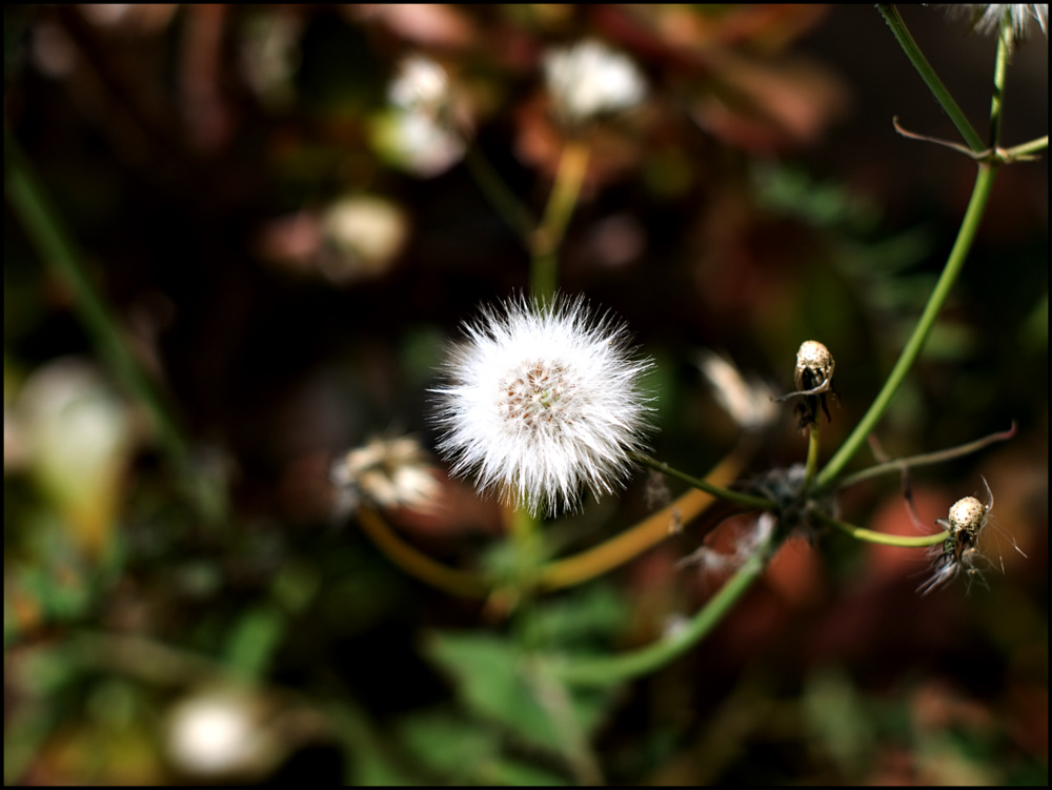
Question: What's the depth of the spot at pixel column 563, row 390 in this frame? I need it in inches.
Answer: The spot at pixel column 563, row 390 sits about 5.0 in away.

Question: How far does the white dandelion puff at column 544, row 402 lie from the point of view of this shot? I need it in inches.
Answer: 5.0 in.

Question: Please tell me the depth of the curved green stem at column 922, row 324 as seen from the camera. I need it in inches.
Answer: Approximately 4.8 in.

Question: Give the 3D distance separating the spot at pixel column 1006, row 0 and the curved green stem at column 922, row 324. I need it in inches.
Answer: Roughly 1.4 in.

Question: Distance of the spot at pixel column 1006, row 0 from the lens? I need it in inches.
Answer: 4.8 in.

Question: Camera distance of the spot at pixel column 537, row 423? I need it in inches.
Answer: Roughly 4.9 in from the viewpoint.

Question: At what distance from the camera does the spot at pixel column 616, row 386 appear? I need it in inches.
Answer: The depth is 4.9 in.

